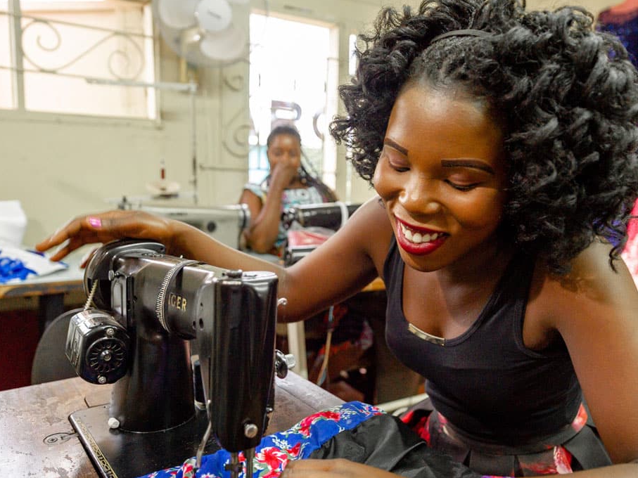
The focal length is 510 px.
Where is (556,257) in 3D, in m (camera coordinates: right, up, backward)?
(0.36, -0.03, -0.77)

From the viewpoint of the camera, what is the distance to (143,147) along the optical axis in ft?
10.4

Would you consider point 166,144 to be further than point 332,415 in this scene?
Yes

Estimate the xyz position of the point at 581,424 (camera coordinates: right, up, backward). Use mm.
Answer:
(509, -360, -1002)

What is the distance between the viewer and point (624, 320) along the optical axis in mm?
720

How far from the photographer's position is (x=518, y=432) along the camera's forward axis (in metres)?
0.93

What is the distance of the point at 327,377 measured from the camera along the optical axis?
88.1 inches

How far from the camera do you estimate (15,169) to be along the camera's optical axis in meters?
2.75

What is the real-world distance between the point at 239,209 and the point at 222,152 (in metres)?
1.32

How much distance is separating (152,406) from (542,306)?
0.65 meters

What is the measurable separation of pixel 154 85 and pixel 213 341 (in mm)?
2678

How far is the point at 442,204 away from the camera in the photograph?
710mm

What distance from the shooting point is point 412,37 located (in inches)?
32.7

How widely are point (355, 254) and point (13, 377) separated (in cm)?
210

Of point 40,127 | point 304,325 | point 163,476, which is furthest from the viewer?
point 40,127

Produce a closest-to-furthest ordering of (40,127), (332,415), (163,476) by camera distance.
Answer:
(163,476)
(332,415)
(40,127)

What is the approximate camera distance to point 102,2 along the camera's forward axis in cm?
301

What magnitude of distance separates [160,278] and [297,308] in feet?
1.50

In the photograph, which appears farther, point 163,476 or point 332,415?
point 332,415

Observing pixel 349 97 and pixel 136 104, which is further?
pixel 136 104

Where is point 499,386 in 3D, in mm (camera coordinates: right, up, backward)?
(303, -248, -867)

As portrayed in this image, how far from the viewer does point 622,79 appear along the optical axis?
704 millimetres

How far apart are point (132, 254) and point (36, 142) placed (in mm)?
2343
